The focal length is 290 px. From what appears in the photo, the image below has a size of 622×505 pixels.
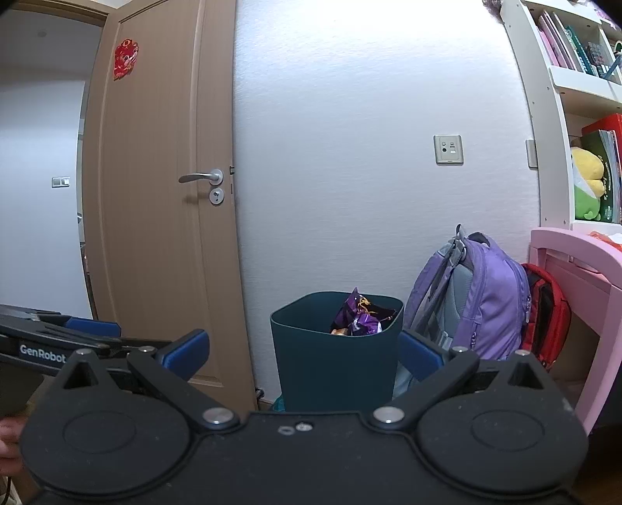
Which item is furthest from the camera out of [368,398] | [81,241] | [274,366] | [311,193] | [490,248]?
[81,241]

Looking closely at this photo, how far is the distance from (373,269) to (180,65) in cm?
100.0

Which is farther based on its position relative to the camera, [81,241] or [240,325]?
[81,241]

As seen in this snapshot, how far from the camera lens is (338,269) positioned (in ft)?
2.916

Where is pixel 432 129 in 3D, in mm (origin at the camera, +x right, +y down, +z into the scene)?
(354, -380, 705)

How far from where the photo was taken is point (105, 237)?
98.9 centimetres

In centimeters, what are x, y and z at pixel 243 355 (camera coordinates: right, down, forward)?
(-23.0, 32.8, 98.1)

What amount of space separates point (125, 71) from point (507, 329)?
5.253 ft

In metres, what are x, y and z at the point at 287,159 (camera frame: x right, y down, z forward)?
(-0.066, -0.334, 0.882)

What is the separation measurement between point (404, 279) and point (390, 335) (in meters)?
0.426

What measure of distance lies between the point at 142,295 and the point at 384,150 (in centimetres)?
100.3

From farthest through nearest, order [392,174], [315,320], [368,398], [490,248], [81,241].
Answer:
[81,241] → [392,174] → [315,320] → [490,248] → [368,398]

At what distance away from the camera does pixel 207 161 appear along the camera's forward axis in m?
0.861

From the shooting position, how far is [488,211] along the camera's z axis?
0.687 m

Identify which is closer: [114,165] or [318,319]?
[318,319]

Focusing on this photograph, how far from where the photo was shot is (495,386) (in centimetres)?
6.4

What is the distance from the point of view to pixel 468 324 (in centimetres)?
47.4

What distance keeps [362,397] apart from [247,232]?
711 mm

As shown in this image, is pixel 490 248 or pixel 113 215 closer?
pixel 490 248

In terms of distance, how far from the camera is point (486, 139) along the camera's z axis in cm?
64.8

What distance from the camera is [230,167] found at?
0.866 m

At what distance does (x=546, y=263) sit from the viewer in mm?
566

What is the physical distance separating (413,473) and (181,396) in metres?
0.055
